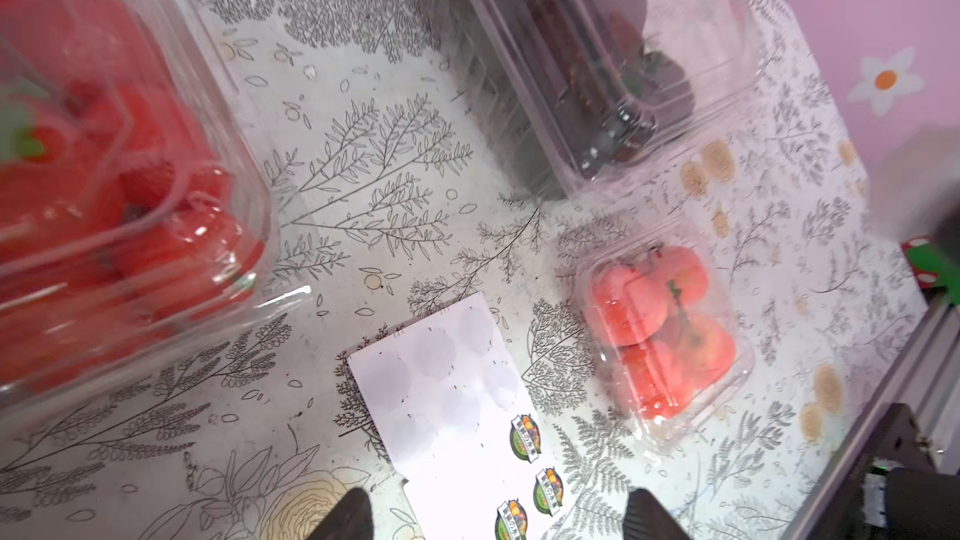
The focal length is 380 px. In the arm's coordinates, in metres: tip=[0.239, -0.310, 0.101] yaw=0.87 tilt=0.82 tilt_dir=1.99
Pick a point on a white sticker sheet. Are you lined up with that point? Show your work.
White sticker sheet: at (443, 404)
Where the gripper would land if it went straight down: (422, 453)
Gap right in the image ≈ 0.009 m
Gap up in the image ≈ 0.020 m
Image right, in the arm's axes = (cos(yaw), sin(yaw)) = (cos(0.87), sin(0.87)) = (0.645, 0.764)
Image up, in the arm's axes = (-sin(yaw), cos(yaw)) = (-0.764, 0.645)
Move = gap right × image right + gap up × image up = 0.009 × (0.645, 0.764) + 0.020 × (-0.764, 0.645) = (-0.009, 0.020) m
New position = tip + move = (0.239, -0.310) + (-0.009, 0.020) = (0.230, -0.290) m
Length of the move = √((-0.009)² + 0.020²) = 0.022 m
Lined up (within 0.02 m)? 0.022 ≥ 0.02, so no
